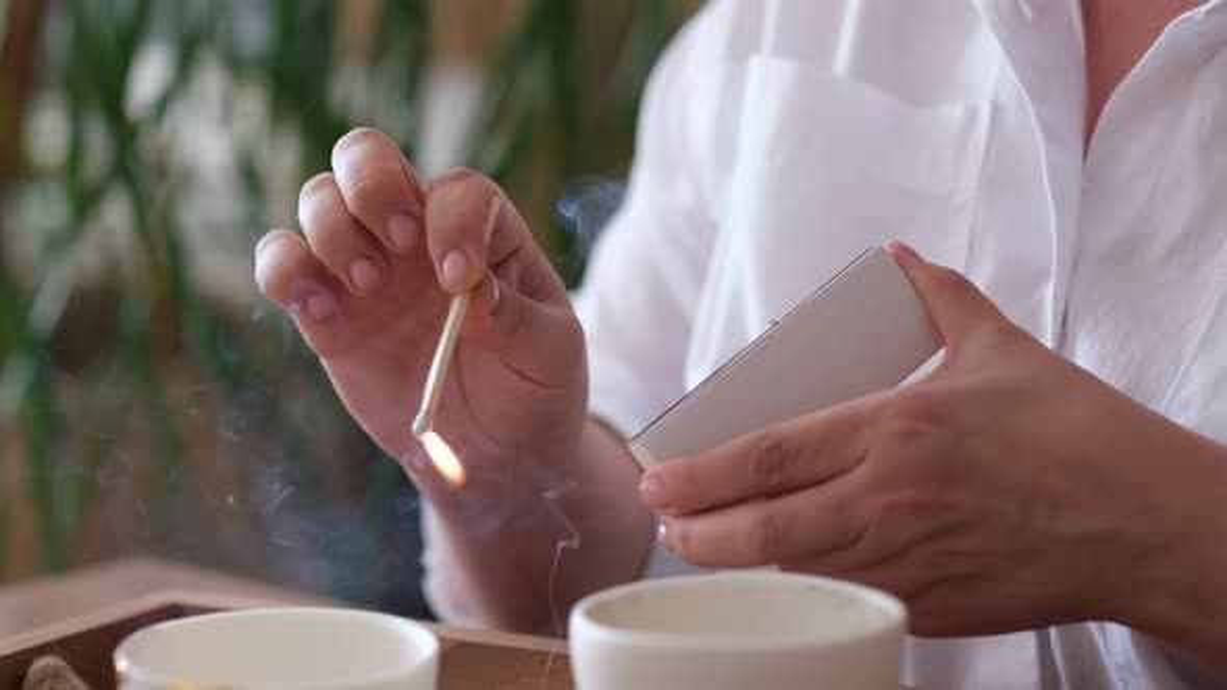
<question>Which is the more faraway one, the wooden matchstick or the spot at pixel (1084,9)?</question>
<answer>The spot at pixel (1084,9).</answer>
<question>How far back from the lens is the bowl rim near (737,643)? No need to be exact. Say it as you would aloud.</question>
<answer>Six hundred twelve millimetres.</answer>
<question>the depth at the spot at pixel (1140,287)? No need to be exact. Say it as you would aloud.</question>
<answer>Nine hundred seventeen millimetres.</answer>
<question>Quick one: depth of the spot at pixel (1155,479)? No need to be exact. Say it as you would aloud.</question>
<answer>Seven hundred forty-five millimetres.</answer>
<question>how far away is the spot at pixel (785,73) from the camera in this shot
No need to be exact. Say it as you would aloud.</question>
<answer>One thousand sixty-five millimetres.</answer>
